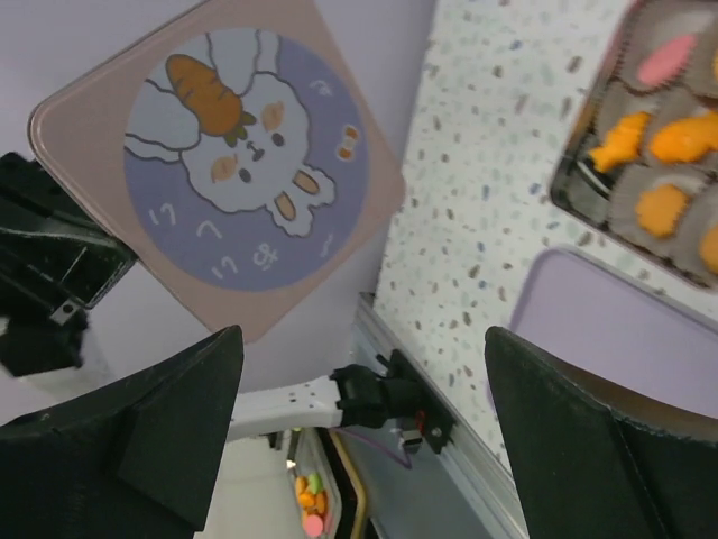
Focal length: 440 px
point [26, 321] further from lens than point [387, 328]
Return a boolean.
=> False
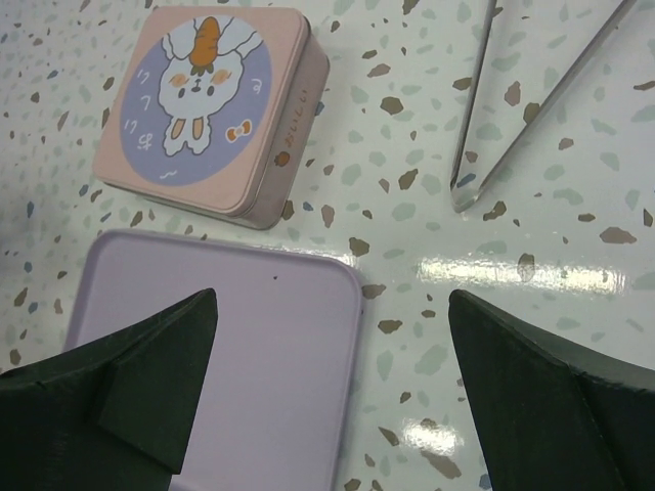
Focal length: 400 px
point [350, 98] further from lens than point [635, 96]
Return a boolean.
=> True
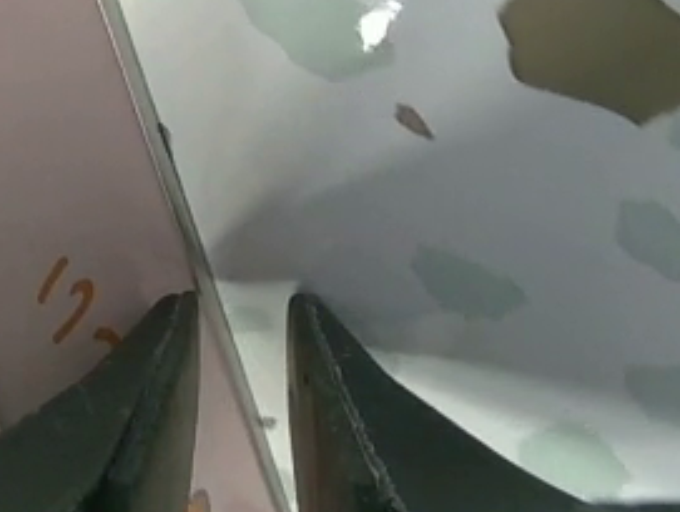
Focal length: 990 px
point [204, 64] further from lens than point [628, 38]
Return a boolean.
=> True
